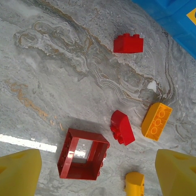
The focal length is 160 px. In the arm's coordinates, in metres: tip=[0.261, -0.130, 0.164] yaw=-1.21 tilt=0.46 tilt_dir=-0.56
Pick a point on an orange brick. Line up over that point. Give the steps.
Orange brick: pixel (156, 121)
Spot straight below the gripper: (59, 105)
Offset right in the image ~ 0.163 m
Offset up in the image ~ -0.038 m
Image right, in the arm's axes = (cos(yaw), sin(yaw)) = (cos(-1.21), sin(-1.21)) = (0.353, -0.936)
Image up, in the arm's axes = (-sin(yaw), cos(yaw)) = (0.936, 0.353)
Move = offset right * image right + offset up * image up = 0.163 * (0.353, -0.936) + (-0.038) * (0.936, 0.353) = (0.022, -0.166) m
New position = tip + move = (0.261, -0.130) + (0.022, -0.166) = (0.283, -0.296) m
Distance to move = sqrt(0.022**2 + (-0.166)**2) = 0.167 m
Lined up before moving (within 0.02 m)? 0.167 >= 0.02, so no
